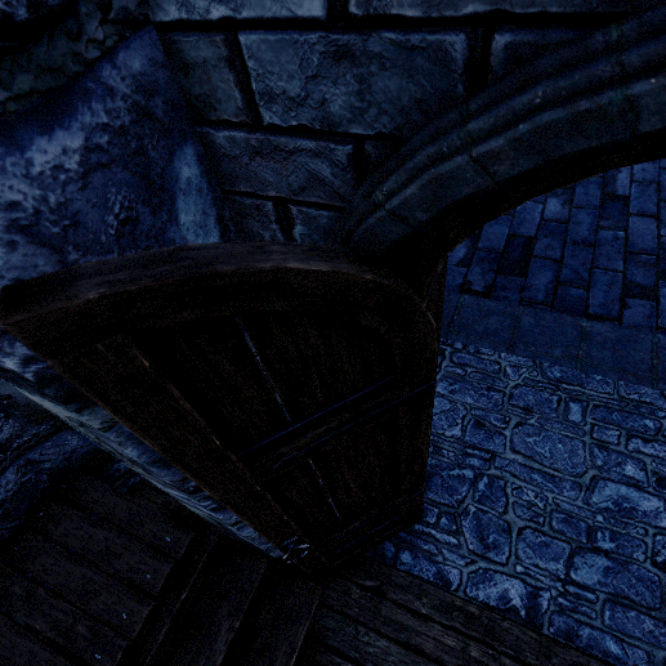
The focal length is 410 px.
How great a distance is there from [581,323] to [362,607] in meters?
2.89

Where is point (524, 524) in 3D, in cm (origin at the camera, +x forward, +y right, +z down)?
(267, 129, 129)

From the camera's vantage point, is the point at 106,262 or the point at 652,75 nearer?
the point at 652,75

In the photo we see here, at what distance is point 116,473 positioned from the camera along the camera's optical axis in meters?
3.08

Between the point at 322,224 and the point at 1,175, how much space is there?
25.9 inches

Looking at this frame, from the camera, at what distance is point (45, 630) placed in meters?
2.16

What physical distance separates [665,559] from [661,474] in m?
0.56

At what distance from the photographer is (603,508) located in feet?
8.71

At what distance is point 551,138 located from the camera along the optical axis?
604 mm

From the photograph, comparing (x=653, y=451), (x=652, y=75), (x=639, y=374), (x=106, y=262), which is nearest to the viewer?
(x=652, y=75)

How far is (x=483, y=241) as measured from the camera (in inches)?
176

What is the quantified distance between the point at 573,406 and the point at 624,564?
110 centimetres

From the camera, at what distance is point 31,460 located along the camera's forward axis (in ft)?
8.33

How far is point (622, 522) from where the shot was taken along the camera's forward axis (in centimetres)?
259

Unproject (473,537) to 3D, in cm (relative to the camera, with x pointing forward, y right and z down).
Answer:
(267, 94, 137)

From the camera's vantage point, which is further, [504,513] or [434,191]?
[504,513]

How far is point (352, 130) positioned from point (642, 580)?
3.05 meters

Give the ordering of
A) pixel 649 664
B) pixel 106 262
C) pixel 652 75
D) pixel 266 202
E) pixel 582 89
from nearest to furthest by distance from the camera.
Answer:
1. pixel 652 75
2. pixel 582 89
3. pixel 106 262
4. pixel 266 202
5. pixel 649 664

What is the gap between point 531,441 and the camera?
301 centimetres

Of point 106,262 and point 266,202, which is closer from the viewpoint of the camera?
point 106,262

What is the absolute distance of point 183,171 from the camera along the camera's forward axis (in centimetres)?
104

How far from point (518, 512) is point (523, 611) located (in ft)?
1.91

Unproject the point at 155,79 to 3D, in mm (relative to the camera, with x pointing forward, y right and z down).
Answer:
(917, -377, -539)
